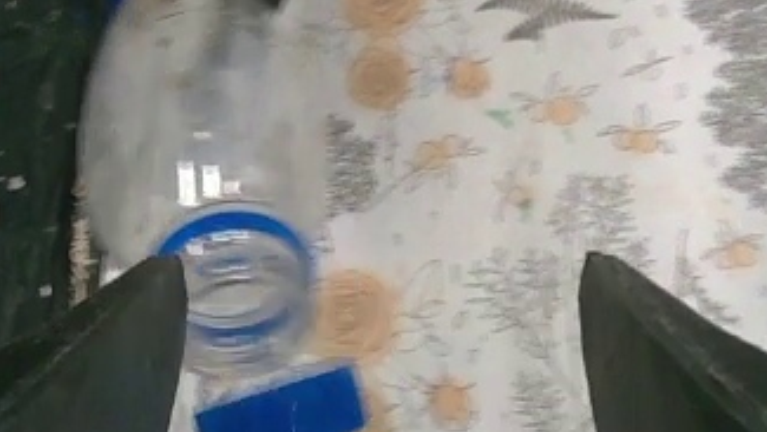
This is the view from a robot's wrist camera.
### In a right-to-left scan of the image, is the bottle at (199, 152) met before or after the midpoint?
after

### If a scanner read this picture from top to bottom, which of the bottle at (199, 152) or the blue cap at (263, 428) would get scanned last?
the blue cap

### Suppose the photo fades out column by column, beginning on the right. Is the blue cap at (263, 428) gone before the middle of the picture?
no

